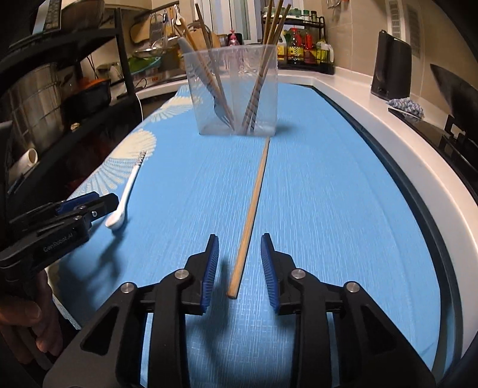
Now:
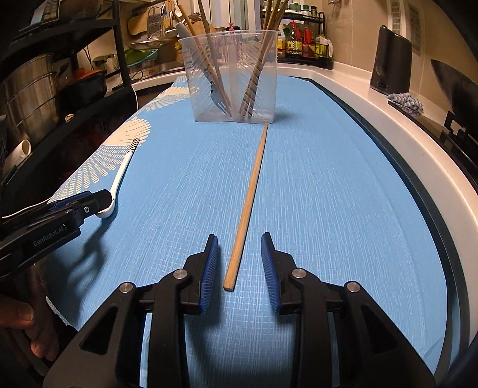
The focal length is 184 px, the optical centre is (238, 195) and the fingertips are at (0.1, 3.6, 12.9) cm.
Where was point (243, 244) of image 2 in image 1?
[245, 257]
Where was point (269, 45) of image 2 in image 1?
[270, 59]
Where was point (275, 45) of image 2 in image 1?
[275, 57]
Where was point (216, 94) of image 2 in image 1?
[219, 108]
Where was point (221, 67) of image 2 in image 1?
[223, 77]
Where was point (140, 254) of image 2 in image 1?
[152, 266]
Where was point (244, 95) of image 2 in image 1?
[246, 110]
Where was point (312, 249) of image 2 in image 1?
[308, 261]
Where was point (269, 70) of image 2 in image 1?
[271, 78]
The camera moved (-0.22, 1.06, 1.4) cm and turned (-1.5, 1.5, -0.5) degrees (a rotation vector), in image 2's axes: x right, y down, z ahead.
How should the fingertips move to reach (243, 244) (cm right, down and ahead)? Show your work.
Match in image 1: (245, 257)
Lens distortion: small
Without the rotation = (245, 257) rotated by (1.5, -1.5, 0.5) degrees = (240, 252)
Shift in y = 252 − 244 = 8 px, too small to triangulate
Depth by eye ≈ 12.9 cm
Right of the camera = (x − centre x) × depth / focal length = (243 − 238) × 12.9 / 184 = 0.4 cm
Down from the camera = (y − centre y) × depth / focal length = (244 − 195) × 12.9 / 184 = 3.4 cm
From the fingertips = (right, down, depth) − fingertips = (0.4, 3.4, 12.9) − (0.1, 3.6, 12.9) = (0.3, -0.2, 0.0) cm
Between the fingers? yes
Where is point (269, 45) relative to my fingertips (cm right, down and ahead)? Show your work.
Match in image 1: (270, 59)
Lens distortion: too large to triangulate
Depth by eye ≈ 18.7 cm
Right of the camera ≈ 4.3 cm
Down from the camera ≈ -20.7 cm
From the fingertips = (right, down, depth) − fingertips = (4.3, -20.7, 18.7) − (0.1, 3.6, 12.9) = (4.2, -24.3, 5.8) cm
Between the fingers? no
